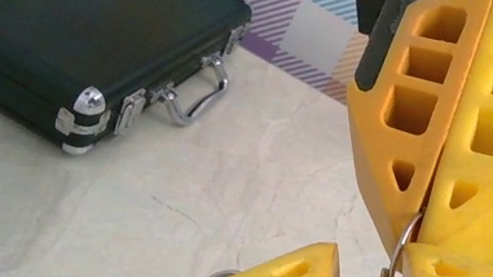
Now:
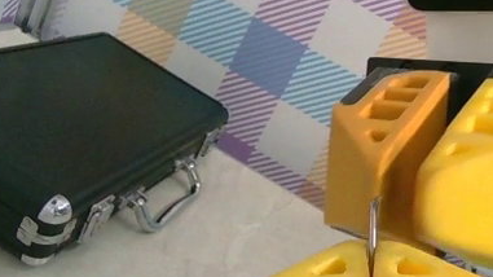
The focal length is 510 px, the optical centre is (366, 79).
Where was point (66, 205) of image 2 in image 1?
[99, 96]
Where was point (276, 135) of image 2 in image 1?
[300, 33]
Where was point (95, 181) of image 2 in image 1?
[124, 76]
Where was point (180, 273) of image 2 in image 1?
[214, 163]
